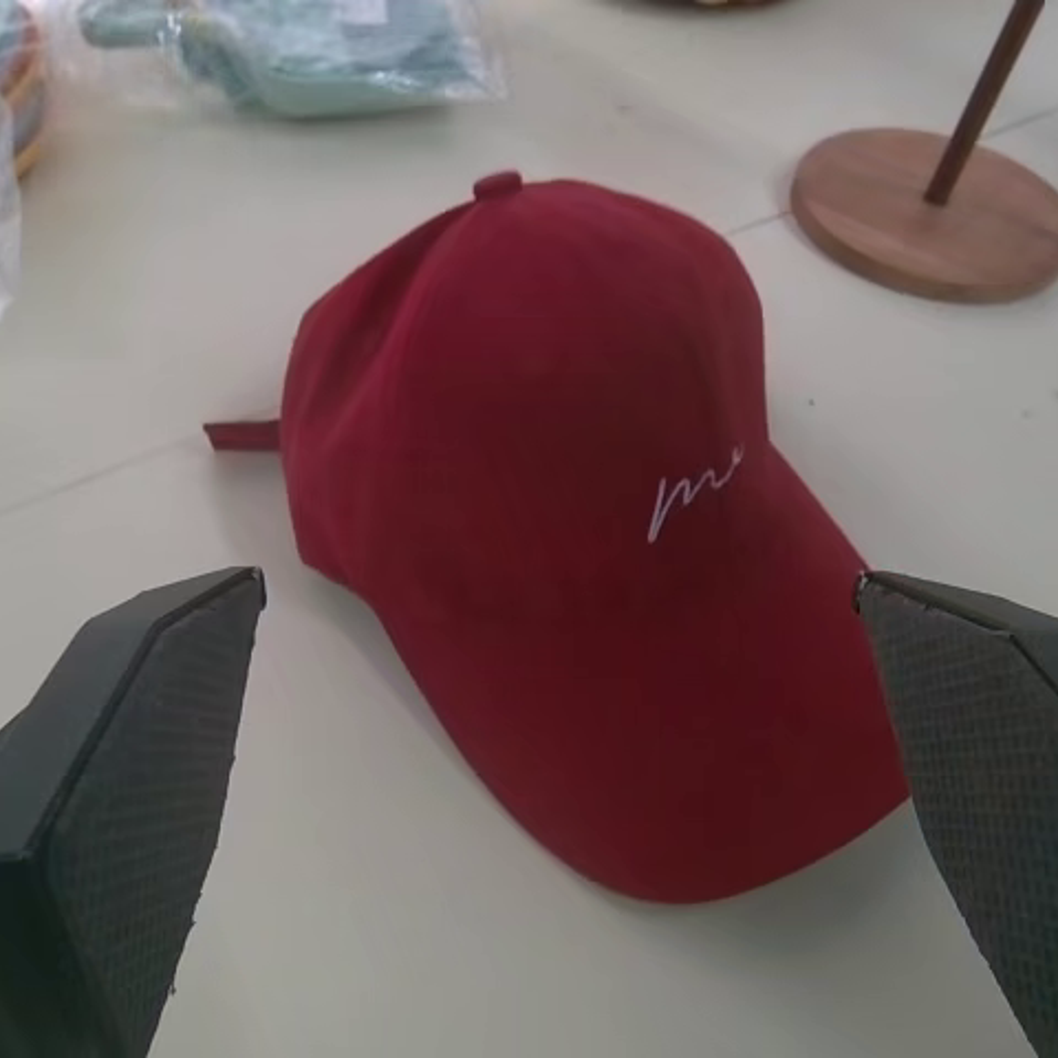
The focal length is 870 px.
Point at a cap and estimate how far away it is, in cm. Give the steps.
Position in the image: (580, 519)
Endpoints: (444, 212), (716, 899)
Apparent size = √((716 − 444)² + (899 − 212)²) = 739 px
True size ≈ 19.4 cm
Distance = focal length × true size / apparent size = 870 × 19.4 / 739 = 22.8 cm
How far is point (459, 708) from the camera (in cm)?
24.0
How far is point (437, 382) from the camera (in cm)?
21.5
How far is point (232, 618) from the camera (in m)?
0.09
